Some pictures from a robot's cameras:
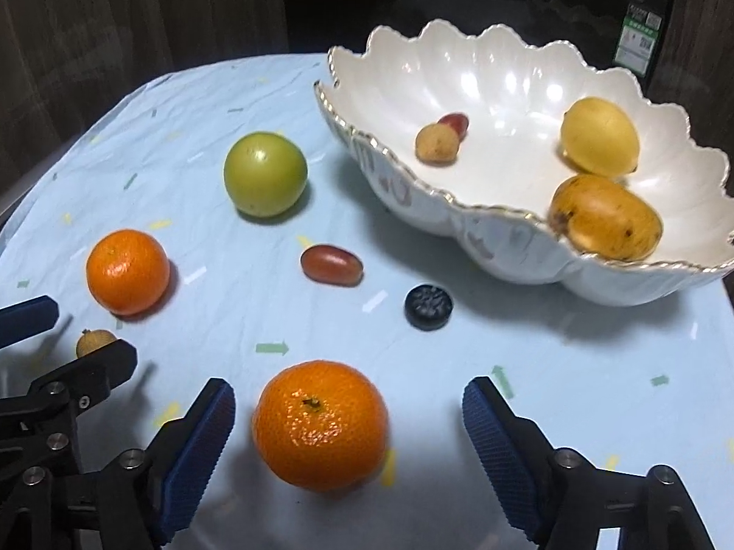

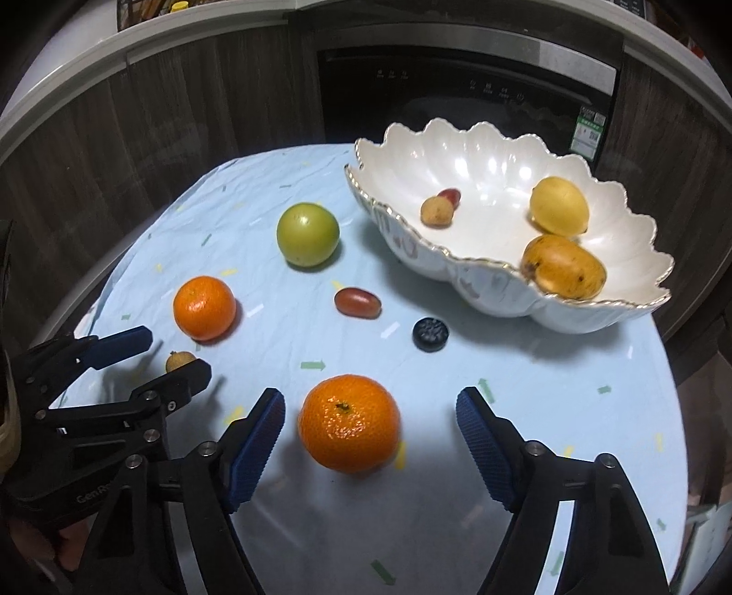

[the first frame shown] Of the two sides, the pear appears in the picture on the right.
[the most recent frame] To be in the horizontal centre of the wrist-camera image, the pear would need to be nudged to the left.
